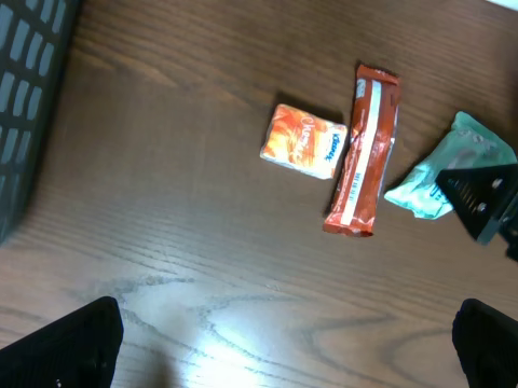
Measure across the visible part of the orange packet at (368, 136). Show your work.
Physical size ≈ 17.1 cm
Edge pixels: (347, 234), (383, 72)
Size in pixels = √((383 - 347)² + (234 - 72)²) = 166 px
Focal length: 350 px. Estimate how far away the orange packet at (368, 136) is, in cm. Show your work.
Depth = focal length × physical size / size in pixels = 350 × 17.1 / 166 = 36.1 cm
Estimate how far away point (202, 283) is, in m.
0.36
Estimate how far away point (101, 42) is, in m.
0.33
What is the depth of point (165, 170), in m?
0.35
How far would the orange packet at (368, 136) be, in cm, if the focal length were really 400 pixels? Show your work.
Depth = focal length × physical size / size in pixels = 400 × 17.1 / 166 = 41.2 cm
